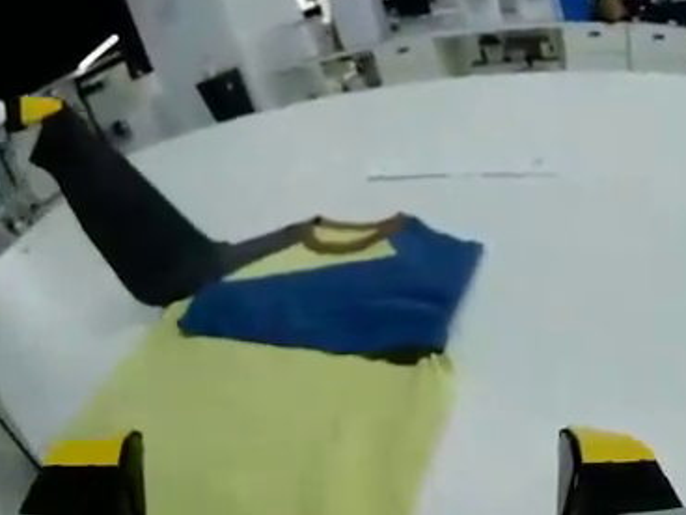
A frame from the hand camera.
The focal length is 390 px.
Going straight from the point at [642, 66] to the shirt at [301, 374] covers 239.3 centimeters.
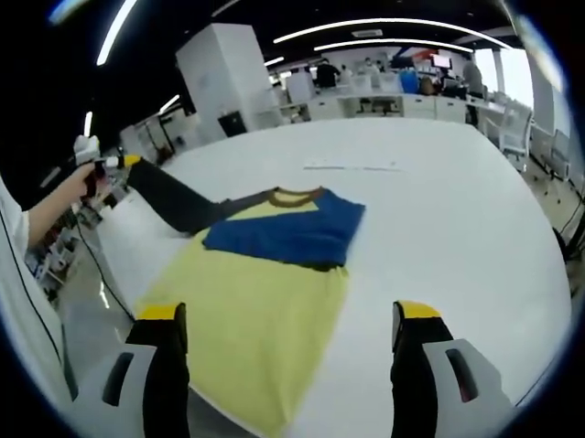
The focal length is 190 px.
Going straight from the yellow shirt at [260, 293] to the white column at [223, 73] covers 313.7 centimeters.
